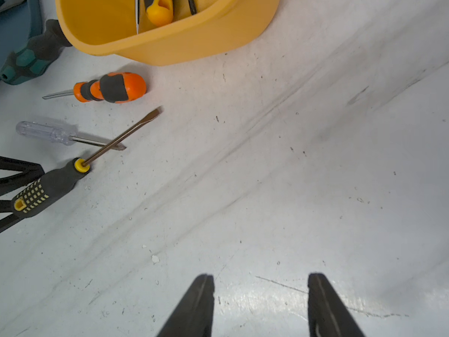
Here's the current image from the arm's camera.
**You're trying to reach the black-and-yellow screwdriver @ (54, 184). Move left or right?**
left

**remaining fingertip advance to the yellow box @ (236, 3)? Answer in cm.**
8.6

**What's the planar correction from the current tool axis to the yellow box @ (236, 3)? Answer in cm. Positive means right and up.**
[-1.3, 9.1]

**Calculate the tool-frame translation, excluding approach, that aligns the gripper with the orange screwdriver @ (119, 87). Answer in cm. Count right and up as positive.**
[-12.1, 3.3]

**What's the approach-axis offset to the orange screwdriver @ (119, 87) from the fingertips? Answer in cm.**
14.8

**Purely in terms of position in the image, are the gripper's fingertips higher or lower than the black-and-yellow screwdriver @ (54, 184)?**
lower

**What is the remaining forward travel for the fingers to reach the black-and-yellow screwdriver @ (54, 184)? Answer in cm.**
13.7

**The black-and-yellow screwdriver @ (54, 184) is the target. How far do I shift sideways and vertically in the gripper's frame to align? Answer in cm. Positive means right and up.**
[-20.0, -5.2]

